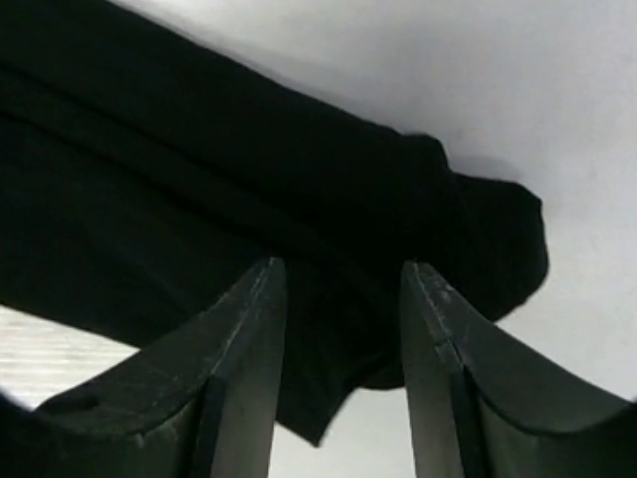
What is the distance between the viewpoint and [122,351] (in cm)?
22.4

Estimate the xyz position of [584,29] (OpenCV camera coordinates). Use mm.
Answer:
(73, -57, 185)

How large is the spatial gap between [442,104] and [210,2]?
68mm

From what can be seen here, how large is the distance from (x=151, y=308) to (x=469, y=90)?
110mm

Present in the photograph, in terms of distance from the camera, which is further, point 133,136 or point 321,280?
point 321,280

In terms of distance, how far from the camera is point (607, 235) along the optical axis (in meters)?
0.220

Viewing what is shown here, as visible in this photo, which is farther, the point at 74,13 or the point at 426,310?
the point at 74,13

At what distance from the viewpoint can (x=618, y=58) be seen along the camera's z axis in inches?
7.49

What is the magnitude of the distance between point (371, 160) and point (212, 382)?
115 mm

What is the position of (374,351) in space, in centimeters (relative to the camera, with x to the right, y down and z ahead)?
(1.7, 3.4, 22.0)

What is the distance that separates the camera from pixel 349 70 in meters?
0.186

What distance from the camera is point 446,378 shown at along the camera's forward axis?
8.7cm

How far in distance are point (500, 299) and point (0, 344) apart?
151 millimetres

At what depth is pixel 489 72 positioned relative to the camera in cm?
18.9

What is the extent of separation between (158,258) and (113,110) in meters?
0.042

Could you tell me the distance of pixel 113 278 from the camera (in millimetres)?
201

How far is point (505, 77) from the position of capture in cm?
19.0

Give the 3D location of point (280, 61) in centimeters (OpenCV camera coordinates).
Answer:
(-1.0, -4.7, 18.2)

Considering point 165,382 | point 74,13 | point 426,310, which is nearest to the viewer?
point 165,382

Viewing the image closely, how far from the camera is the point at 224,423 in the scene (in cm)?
8.0

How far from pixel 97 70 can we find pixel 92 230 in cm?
4.3

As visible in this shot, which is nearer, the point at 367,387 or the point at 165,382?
the point at 165,382

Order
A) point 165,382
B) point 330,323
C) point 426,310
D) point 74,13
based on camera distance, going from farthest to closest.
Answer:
point 330,323
point 74,13
point 426,310
point 165,382
